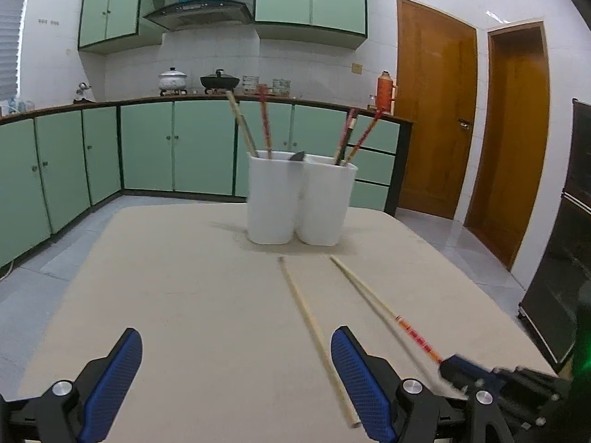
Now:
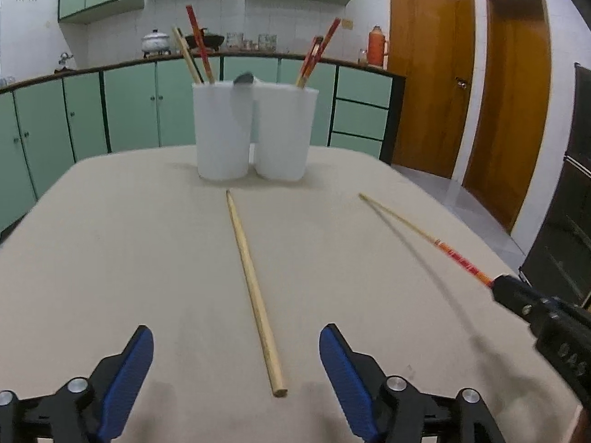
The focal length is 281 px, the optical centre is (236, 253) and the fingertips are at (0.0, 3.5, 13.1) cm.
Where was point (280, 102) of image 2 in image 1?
[326, 177]
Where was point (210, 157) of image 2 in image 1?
[262, 224]
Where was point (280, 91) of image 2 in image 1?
[328, 168]
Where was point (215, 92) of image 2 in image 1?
[273, 167]
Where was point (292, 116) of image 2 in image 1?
[335, 189]
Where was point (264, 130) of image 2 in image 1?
[309, 200]
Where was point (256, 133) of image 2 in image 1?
[302, 203]
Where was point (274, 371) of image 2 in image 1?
[349, 409]
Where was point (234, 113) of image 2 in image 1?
[287, 186]
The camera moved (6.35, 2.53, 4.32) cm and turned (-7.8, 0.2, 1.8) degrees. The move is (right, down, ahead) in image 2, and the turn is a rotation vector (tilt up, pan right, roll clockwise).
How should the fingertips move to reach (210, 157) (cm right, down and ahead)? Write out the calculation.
Match in image 1: (262, 224)
Lens distortion: small
Corrected for the turn = (262, 224) rotated by (7.8, -0.2, -1.8) degrees = (260, 184)
Shift in x = 260 - 210 = 50 px
Pixels from centre = 260 - 236 = 24 px
Depth = (focal length · move right - pixels from centre · move ahead) / shift = (281 · 6.35 - 24 · 4.32) / 50 = (1784.35 - 103.68) / 50 = 1680.67 / 50 = 33.6 cm
Right of the camera ≈ -3.2 cm
Down from the camera ≈ -12.1 cm
From the fingertips = (right, down, depth) - fingertips = (-3.2, -12.1, 33.6) - (0.0, 3.5, 13.1) = (-3.2, -15.6, 20.5) cm
Is that point where the fingertips would close? no
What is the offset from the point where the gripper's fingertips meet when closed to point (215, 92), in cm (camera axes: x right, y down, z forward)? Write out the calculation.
Match in image 1: (273, 167)
Lens distortion: too large to triangulate
Depth ≈ 27.4 cm
Right of the camera ≈ -2.3 cm
Down from the camera ≈ -17.9 cm
From the fingertips = (right, down, depth) - fingertips = (-2.3, -17.9, 27.4) - (0.0, 3.5, 13.1) = (-2.3, -21.4, 14.3) cm
Is that point where the fingertips would close? no
